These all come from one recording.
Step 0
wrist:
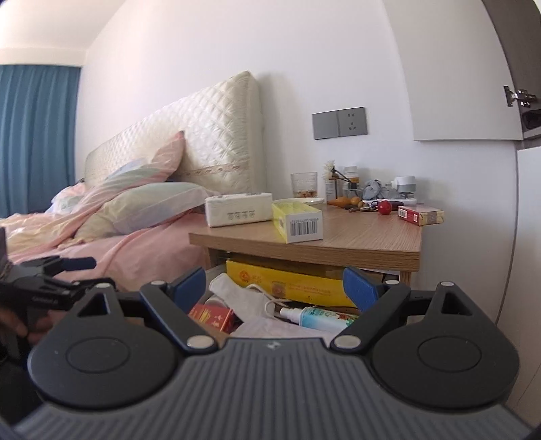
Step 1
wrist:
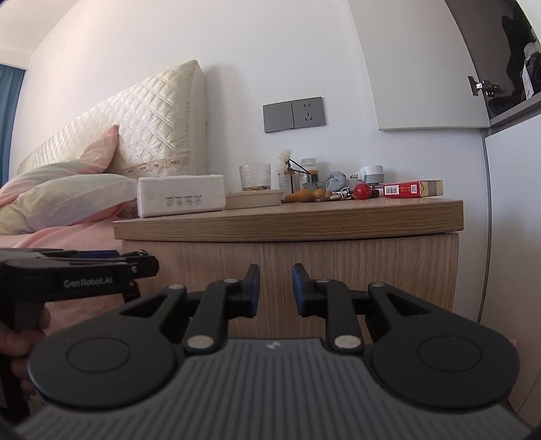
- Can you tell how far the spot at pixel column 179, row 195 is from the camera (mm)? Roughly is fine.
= 345
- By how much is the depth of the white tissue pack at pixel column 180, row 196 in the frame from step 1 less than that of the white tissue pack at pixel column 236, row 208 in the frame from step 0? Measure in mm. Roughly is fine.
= 142
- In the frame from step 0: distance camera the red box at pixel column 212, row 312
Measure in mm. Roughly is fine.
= 362
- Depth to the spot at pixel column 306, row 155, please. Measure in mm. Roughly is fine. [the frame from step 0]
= 789
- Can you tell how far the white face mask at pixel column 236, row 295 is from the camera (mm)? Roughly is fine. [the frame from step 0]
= 389
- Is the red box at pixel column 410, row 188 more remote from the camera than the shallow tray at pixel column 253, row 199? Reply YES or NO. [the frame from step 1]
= NO.
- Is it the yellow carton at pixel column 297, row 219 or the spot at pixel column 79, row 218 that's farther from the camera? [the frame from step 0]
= spot at pixel column 79, row 218
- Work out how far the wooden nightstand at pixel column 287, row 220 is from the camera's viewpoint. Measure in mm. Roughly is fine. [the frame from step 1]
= 209
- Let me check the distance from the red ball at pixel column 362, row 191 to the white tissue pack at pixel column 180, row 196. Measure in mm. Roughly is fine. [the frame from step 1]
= 289
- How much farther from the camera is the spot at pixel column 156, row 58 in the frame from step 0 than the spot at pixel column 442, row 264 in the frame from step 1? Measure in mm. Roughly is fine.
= 972
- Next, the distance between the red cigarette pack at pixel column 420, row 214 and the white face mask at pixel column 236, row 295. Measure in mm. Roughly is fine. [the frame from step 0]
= 321
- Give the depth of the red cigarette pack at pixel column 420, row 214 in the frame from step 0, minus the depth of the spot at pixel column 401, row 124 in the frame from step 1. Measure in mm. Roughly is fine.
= -213
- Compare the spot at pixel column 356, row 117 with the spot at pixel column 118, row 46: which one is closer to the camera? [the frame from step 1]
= spot at pixel column 356, row 117
